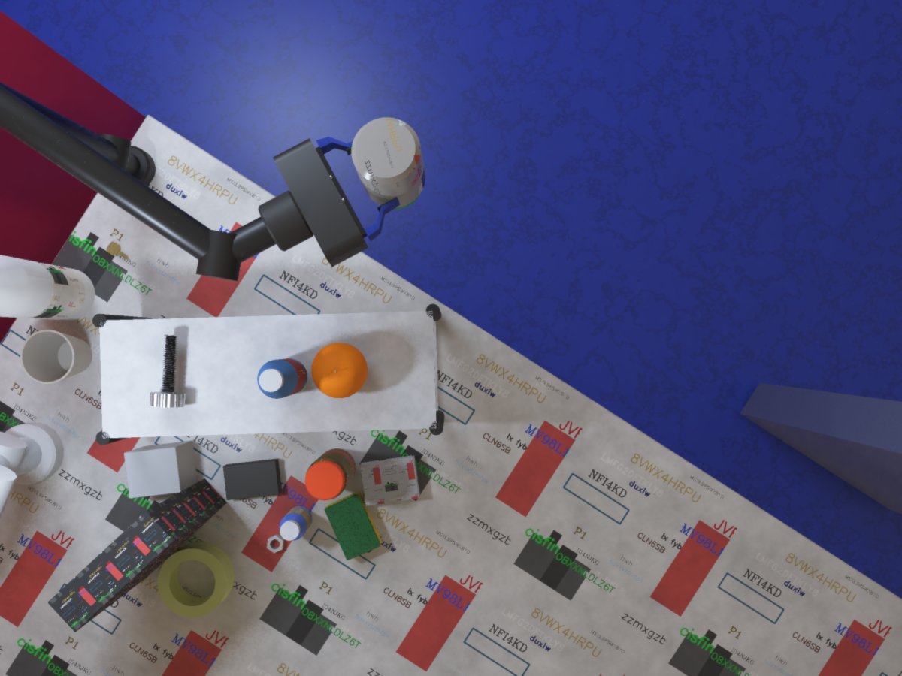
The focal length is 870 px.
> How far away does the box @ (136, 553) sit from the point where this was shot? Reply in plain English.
The z-distance from the camera to the box @ (136, 553) is 120 cm.
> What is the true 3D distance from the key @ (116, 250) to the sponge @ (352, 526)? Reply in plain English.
The direct distance between the key @ (116, 250) and the sponge @ (352, 526) works out to 61 cm.
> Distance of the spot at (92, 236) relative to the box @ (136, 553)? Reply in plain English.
The box @ (136, 553) and the spot at (92, 236) sit about 58 cm from each other.
